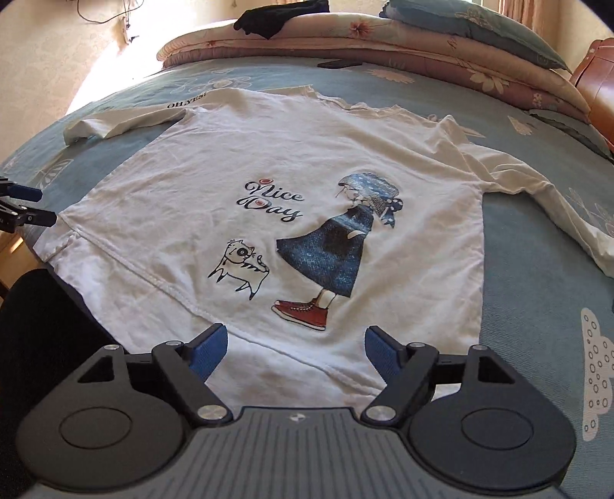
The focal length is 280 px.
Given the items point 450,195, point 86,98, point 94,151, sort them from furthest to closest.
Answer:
1. point 86,98
2. point 94,151
3. point 450,195

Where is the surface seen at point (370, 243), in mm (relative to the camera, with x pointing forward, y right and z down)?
(230, 59, -16)

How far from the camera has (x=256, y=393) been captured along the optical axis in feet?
0.513

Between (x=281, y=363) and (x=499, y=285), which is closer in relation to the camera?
(x=281, y=363)

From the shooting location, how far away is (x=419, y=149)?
348 mm

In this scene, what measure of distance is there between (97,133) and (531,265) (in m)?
0.735

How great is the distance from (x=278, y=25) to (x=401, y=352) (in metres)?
1.175

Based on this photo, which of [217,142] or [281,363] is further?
[217,142]

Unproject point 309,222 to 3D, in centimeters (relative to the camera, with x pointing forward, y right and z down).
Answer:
(24.8, 1.0, -3.5)

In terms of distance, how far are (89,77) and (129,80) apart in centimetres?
30.9

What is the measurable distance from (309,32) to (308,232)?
3.313 feet

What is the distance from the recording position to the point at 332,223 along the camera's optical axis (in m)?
0.245

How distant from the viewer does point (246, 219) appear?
0.255 meters

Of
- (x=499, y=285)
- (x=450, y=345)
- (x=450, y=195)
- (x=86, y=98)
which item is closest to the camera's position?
(x=450, y=345)

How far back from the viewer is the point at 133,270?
0.724ft

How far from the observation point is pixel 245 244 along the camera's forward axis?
0.234m

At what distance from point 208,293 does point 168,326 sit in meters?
0.039

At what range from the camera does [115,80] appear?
4.156 ft

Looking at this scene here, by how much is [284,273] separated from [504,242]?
8.57 inches

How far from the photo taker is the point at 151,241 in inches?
9.60

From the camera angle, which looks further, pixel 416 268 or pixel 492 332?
pixel 416 268

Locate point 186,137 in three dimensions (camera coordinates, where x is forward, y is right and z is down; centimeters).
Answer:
(38.1, -16.9, -19.1)

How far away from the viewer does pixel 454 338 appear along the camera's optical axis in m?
0.172
